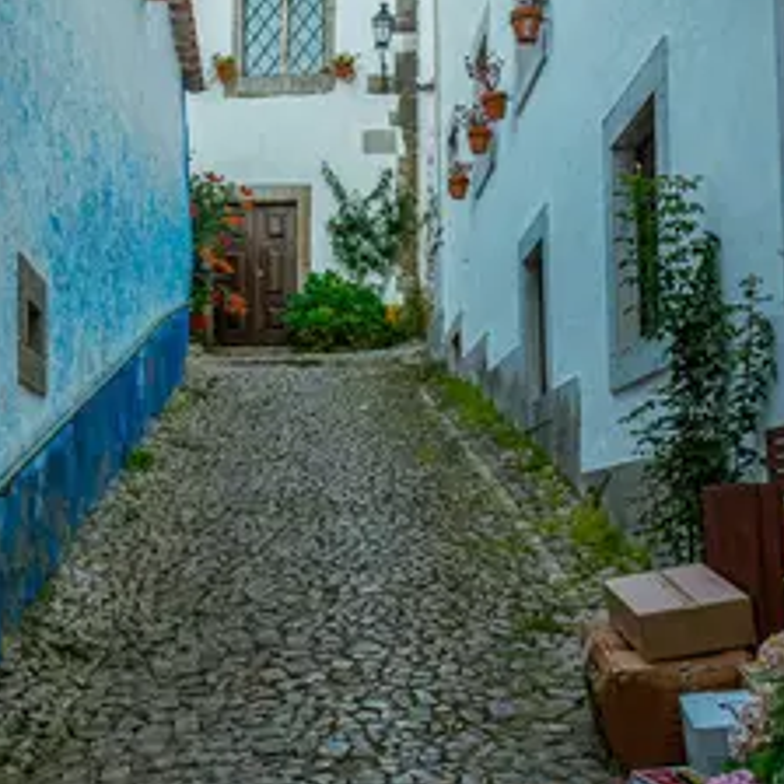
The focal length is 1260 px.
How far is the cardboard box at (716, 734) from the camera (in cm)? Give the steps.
Opposite edges: (707, 692), (707, 778)
Real size ≈ 23.5 cm
Size in pixels = 778 − 692 = 86 px
Distance from the camera = focal length × real size ÷ size in pixels = 1260 × 23.5 ÷ 86 = 344.3 cm
